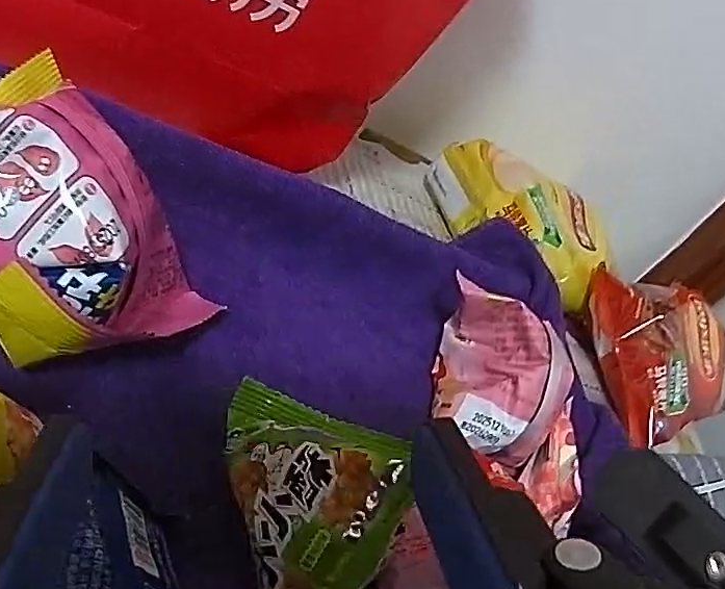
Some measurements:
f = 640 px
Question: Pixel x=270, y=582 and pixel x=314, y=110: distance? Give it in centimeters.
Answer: 21.4 cm

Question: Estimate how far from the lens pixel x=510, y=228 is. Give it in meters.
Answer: 0.348 m

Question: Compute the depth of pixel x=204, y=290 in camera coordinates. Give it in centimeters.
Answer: 23.3 cm

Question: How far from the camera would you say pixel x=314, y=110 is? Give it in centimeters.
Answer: 29.5 cm

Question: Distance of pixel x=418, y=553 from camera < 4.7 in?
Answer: no

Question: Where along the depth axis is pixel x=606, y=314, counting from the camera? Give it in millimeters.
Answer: 407 mm

